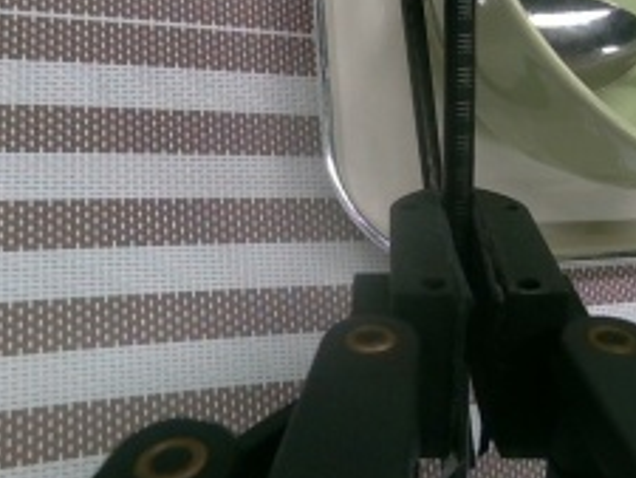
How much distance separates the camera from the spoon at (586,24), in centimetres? The spoon at (586,24) sits 14.8 cm from the camera.
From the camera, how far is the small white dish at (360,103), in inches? Looking through the camera, the small white dish at (360,103) is about 6.5 in away.
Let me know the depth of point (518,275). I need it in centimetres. The z-distance from the camera to point (518,275) is 7.9 cm.
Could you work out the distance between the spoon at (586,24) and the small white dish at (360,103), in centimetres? The actual distance between the spoon at (586,24) and the small white dish at (360,103) is close to 6.3 cm.
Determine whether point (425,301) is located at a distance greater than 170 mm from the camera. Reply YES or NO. NO
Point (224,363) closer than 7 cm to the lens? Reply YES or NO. NO
